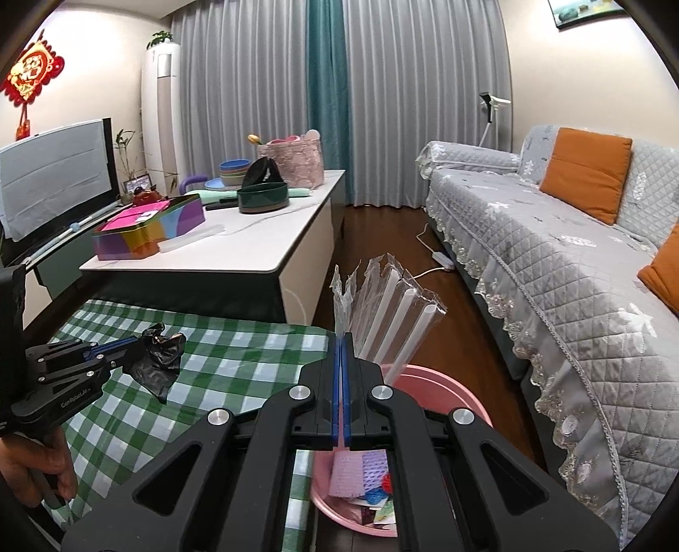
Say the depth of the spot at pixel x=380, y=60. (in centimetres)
Looks like 153 cm.

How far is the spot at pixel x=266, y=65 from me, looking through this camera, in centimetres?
I'd say 158 cm.

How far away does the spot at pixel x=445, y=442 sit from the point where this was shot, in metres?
Roughly 0.06 m.

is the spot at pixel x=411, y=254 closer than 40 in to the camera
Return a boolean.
False

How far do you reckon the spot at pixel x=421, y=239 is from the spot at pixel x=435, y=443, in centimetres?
I'd say 157 cm.

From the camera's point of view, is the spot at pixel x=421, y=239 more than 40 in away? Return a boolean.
True

